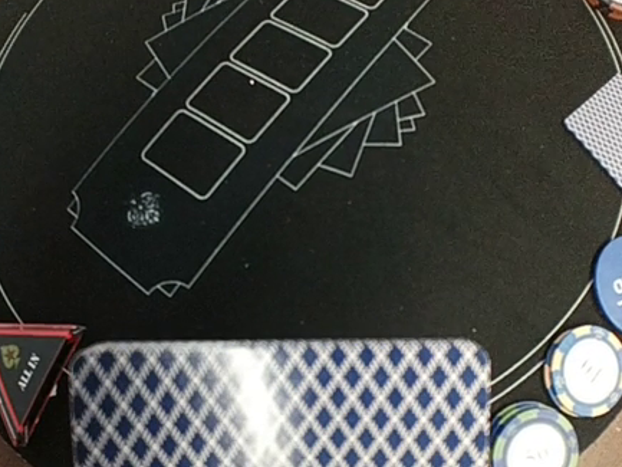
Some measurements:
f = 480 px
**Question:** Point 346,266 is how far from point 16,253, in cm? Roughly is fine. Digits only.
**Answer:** 17

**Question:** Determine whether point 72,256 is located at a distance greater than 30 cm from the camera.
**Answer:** No.

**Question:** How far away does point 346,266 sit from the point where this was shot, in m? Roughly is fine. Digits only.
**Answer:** 0.21

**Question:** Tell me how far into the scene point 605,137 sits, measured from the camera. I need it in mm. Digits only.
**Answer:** 218

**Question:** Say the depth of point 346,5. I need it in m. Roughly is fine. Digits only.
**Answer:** 0.25

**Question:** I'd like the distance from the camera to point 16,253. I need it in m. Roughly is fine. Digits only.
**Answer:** 0.22

